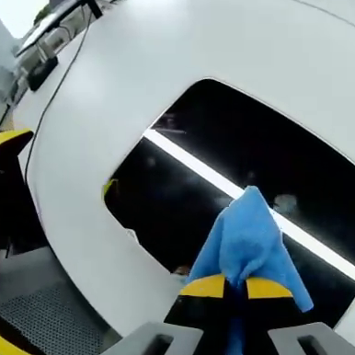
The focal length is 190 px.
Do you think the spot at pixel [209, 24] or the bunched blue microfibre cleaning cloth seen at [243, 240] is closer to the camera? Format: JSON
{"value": "bunched blue microfibre cleaning cloth seen at [243, 240]"}
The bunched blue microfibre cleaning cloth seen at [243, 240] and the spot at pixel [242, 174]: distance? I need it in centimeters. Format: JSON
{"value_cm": 5.8}
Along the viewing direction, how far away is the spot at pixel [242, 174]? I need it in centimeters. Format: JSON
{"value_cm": 13.8}
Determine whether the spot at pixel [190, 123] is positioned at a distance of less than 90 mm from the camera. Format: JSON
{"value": false}
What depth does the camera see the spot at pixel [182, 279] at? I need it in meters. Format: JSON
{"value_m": 0.130}
